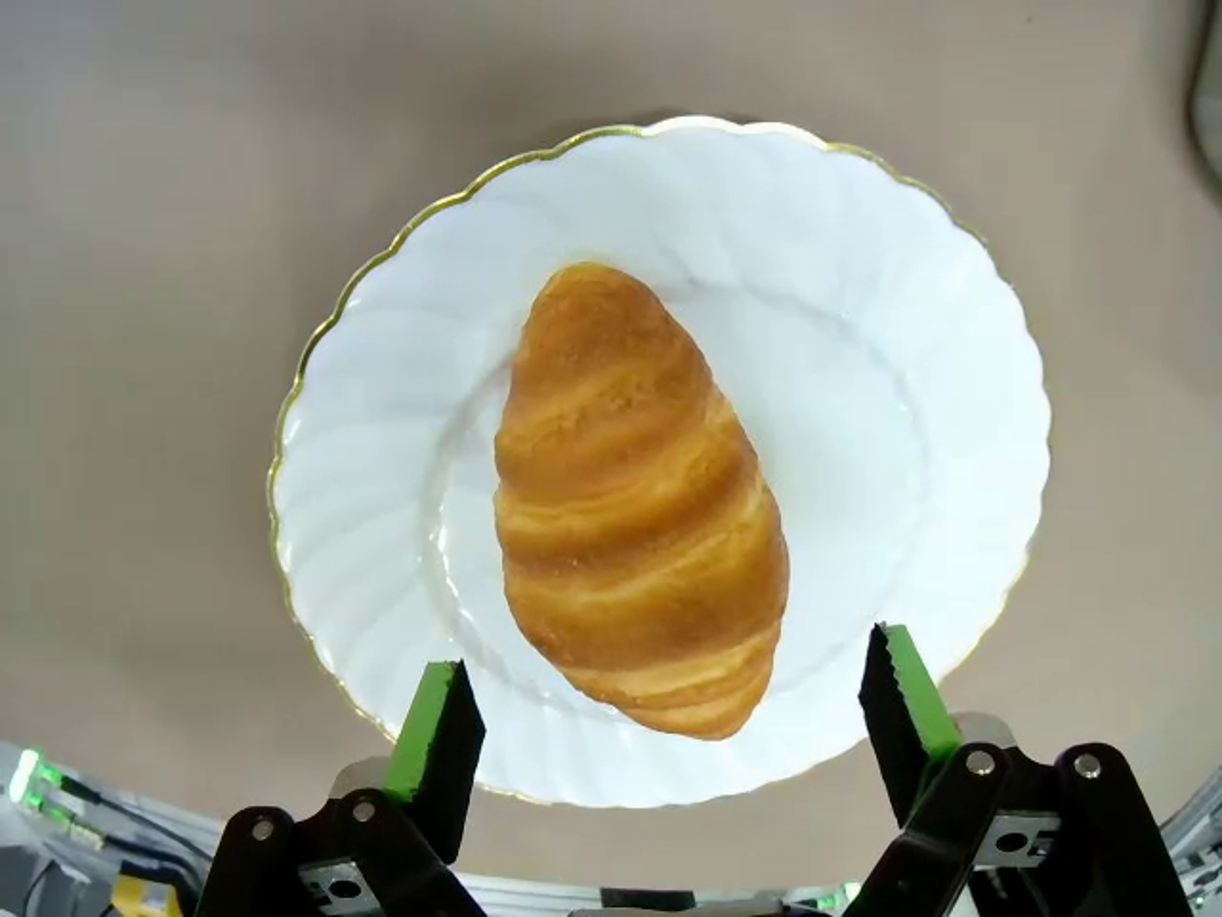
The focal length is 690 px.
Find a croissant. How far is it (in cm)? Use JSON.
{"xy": [638, 516], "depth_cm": 14.2}
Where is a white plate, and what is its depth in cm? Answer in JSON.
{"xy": [860, 329], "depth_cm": 16.3}
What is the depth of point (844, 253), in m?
0.15
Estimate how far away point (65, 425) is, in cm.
15.7
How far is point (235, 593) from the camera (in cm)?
19.1
